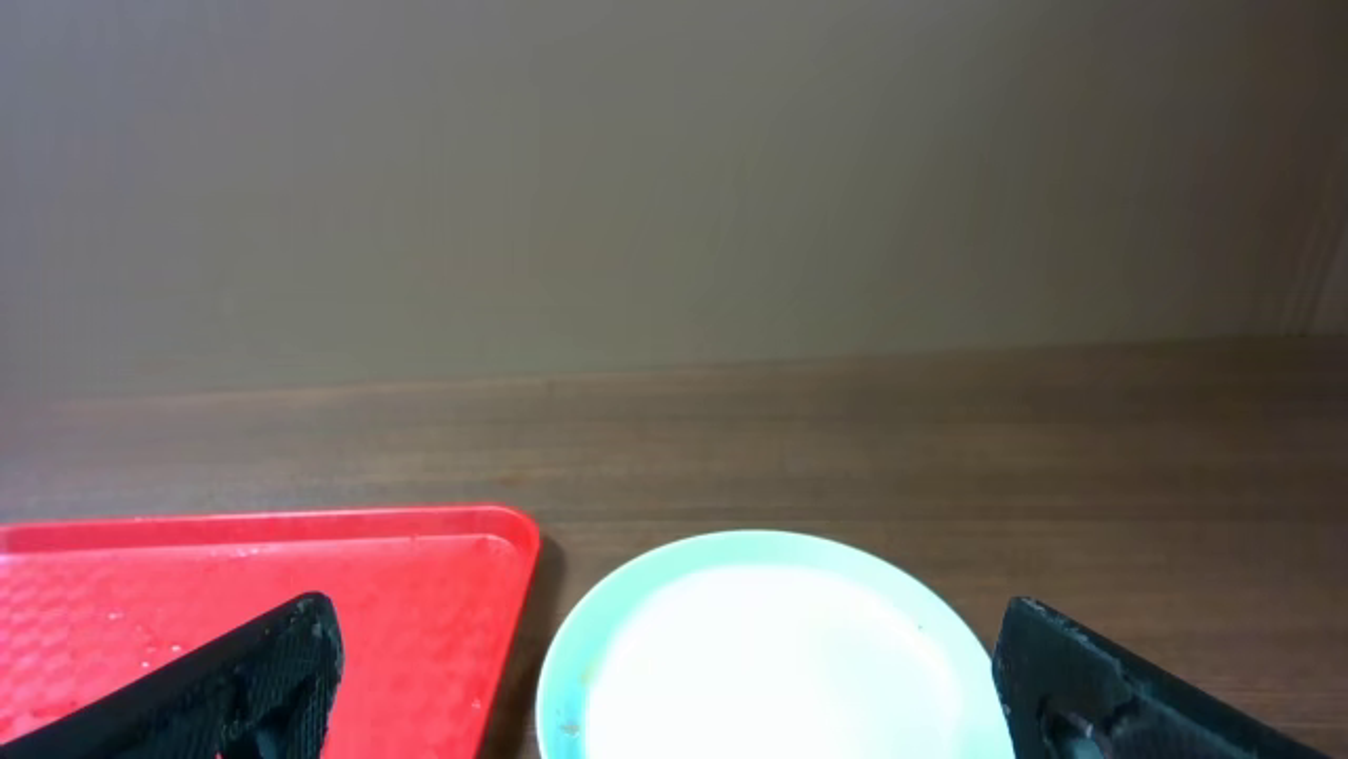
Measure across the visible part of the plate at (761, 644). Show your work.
Actual size ≈ 18.6 cm
Edges: (552, 645), (980, 645)
Apparent size = 980 - 552 = 428 px
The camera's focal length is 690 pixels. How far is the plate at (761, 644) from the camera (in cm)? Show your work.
Distance from the camera = focal length * actual size / apparent size = 690 * 18.6 / 428 = 30.0 cm
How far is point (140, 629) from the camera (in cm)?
36.8
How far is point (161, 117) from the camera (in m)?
0.550
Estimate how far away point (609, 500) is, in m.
0.441
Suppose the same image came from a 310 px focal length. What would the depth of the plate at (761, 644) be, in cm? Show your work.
Distance from the camera = focal length * actual size / apparent size = 310 * 18.6 / 428 = 13.5 cm
